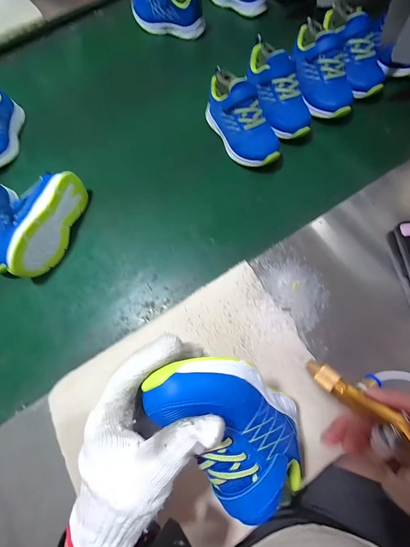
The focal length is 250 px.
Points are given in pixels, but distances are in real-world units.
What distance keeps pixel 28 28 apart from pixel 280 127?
65.0 cm

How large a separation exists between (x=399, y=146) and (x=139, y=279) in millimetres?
521

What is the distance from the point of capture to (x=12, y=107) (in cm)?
49.7

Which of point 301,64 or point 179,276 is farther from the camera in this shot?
point 301,64

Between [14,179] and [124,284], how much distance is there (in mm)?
311

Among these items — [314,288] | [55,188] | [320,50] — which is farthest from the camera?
[320,50]

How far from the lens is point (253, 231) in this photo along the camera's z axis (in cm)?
40.5

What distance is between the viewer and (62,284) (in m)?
0.396

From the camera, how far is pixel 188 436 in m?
0.154

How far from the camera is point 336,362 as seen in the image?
0.730 m

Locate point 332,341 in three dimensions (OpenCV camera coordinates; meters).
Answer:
(0.163, 0.088, 0.318)

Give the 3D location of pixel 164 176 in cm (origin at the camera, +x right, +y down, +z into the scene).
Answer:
(-7.7, -18.4, 47.3)

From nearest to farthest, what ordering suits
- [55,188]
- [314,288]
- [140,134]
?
[314,288]
[55,188]
[140,134]

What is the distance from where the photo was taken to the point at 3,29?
563mm

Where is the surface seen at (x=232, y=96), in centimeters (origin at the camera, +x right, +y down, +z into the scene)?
(4.4, -28.3, 39.8)

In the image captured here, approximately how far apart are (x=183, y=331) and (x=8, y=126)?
0.524 meters

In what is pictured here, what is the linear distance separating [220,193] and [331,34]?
0.322m

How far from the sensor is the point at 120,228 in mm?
417

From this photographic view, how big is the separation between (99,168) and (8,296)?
280 mm

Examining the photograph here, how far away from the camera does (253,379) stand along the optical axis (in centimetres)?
20.1

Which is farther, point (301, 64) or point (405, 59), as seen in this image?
point (301, 64)

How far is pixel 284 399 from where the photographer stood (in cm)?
24.4

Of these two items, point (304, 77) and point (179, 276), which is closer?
point (179, 276)
